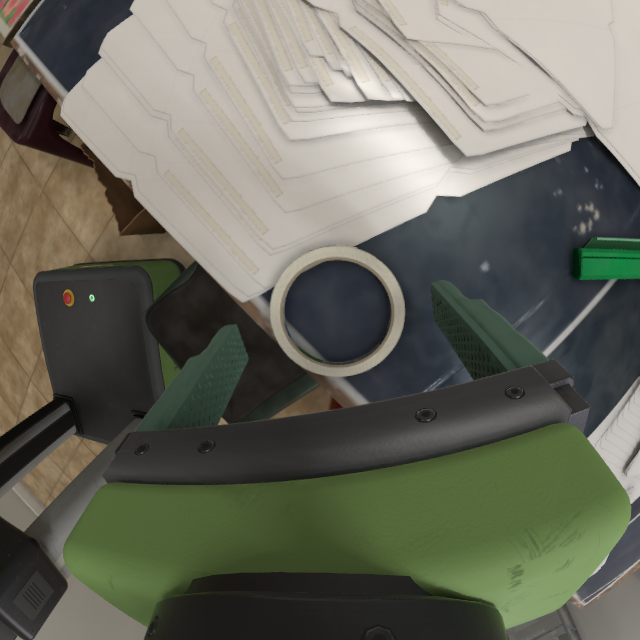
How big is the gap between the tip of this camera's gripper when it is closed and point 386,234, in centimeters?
7.9

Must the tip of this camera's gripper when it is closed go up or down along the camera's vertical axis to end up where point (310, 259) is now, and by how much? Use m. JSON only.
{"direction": "up", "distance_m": 0.042}

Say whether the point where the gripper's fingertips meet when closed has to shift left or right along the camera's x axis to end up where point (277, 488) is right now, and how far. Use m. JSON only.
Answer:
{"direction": "left", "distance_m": 0.016}

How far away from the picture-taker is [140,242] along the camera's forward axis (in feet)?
3.165

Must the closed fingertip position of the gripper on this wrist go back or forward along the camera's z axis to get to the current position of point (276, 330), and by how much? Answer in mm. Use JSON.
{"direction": "forward", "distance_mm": 51}

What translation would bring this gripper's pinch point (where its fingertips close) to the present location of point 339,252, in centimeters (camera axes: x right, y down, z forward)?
(0.4, -4.7, 3.3)

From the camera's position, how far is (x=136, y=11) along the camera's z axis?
175 mm

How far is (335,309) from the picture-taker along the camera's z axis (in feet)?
0.775

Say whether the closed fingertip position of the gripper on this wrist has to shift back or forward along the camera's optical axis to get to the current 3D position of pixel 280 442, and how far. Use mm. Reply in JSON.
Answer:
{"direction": "back", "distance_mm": 117}

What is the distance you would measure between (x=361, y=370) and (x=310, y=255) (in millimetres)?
90

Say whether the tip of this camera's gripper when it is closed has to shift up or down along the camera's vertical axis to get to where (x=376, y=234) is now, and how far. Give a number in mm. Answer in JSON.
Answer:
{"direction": "up", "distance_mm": 60}

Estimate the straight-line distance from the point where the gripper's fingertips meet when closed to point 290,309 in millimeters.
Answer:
62

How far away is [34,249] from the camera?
1.001m

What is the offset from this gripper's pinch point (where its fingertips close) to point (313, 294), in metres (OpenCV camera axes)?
(-0.013, -0.020, 0.049)

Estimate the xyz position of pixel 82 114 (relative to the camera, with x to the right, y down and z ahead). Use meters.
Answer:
(-0.215, -0.186, 0.206)

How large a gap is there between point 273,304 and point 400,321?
9.0 cm

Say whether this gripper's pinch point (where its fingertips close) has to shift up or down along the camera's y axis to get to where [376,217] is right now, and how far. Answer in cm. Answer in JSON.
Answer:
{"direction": "up", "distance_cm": 7.1}

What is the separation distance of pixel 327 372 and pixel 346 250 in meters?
0.089

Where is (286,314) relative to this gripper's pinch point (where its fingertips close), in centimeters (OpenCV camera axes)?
(-3.3, -0.6, 5.4)

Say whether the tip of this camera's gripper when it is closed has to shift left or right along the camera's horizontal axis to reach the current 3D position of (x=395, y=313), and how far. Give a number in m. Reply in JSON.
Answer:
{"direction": "right", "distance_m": 0.044}
